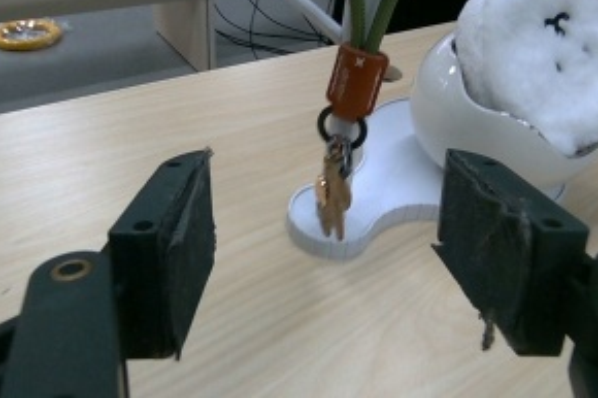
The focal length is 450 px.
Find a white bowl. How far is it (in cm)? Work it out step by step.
Location: (442, 116)
Edge pixels: (415, 78), (563, 183)
Size in pixels = √((563 − 415)² + (183 − 78)²) = 181 px
True size ≈ 11.9 cm
Distance from the camera = focal length × true size ÷ size in pixels = 450 × 11.9 ÷ 181 = 29.6 cm
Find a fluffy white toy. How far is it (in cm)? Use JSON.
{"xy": [566, 42], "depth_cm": 28.9}
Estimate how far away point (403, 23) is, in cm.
138.7
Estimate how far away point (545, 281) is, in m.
0.071
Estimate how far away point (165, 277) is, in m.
0.069
